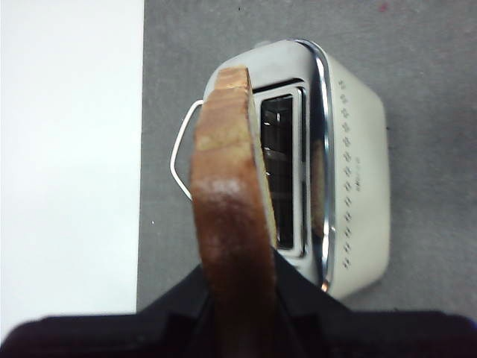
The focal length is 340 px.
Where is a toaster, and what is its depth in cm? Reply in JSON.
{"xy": [322, 124], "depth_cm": 28.3}
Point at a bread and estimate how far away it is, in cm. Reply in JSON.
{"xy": [234, 219], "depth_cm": 7.9}
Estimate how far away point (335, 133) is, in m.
0.285
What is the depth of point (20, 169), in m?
0.570
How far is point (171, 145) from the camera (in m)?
0.700
